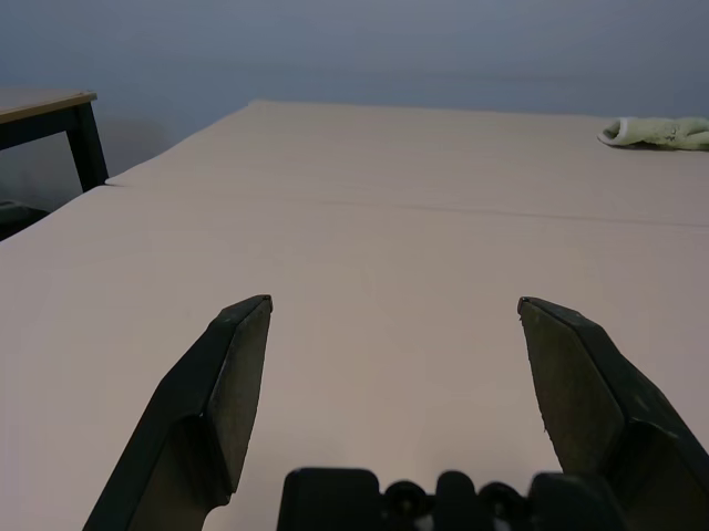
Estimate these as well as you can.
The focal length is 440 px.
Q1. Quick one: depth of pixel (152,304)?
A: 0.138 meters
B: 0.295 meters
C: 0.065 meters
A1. B

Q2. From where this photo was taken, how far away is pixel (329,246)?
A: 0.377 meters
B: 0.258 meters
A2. A

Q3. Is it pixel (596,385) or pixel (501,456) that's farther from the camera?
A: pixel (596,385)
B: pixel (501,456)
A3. B

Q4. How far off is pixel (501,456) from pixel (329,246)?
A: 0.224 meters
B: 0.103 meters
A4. A

